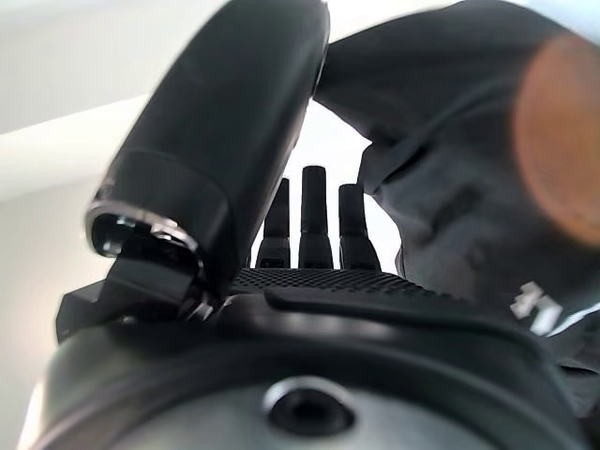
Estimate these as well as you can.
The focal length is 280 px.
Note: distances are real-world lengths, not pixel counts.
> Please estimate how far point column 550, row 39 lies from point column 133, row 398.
In the real scene, point column 550, row 39 and point column 133, row 398 are separated by 204 millimetres, point to point.
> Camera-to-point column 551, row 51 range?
Point column 551, row 51 appears at a camera distance of 130 millimetres.
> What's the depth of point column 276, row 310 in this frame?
The distance between the camera and point column 276, row 310 comes out to 63 millimetres.
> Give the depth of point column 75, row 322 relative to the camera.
The camera is separated from point column 75, row 322 by 62 millimetres.
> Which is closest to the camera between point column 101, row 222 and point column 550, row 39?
Of point column 101, row 222 and point column 550, row 39, the one in front from the camera's view is point column 101, row 222.
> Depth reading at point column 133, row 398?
The distance between the lens and point column 133, row 398 is 48 millimetres.
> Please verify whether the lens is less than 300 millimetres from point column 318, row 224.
Yes
